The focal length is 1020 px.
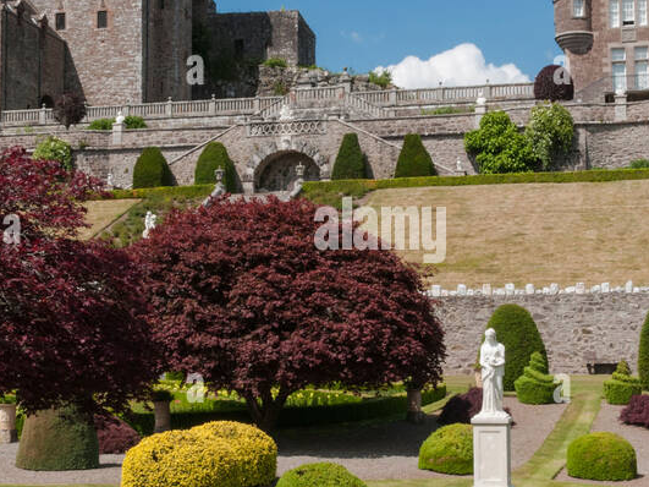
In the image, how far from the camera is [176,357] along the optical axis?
23111 millimetres

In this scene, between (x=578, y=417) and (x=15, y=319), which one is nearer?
(x=15, y=319)

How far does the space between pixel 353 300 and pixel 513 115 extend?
28140mm

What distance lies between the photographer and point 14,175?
12.3 metres

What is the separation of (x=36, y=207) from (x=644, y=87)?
4659 centimetres

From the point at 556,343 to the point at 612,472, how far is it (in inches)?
555

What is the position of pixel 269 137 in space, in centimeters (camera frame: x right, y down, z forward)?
(-266, -518, 5063)

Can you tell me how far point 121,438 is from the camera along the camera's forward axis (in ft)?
78.3

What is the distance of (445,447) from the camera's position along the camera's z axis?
20.3 metres

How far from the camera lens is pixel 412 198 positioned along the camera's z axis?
43608 mm

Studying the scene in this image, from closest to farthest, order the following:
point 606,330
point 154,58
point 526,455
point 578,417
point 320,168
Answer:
point 526,455, point 578,417, point 606,330, point 320,168, point 154,58

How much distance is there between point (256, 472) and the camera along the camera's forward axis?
59.7 ft

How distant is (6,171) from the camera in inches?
485

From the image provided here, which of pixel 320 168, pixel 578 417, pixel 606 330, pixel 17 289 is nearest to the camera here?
pixel 17 289

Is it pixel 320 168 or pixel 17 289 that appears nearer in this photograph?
pixel 17 289

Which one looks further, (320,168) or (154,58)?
(154,58)

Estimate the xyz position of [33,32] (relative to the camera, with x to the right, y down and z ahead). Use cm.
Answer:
(-1674, -1214, 6049)

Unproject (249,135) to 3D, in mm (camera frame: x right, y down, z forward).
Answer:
(-3638, -5316, 50875)

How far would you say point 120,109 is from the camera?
5479 centimetres

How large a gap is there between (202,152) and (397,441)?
28.8m

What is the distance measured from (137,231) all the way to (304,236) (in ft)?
60.7

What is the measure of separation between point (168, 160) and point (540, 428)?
3110cm

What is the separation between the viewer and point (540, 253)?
37.5m
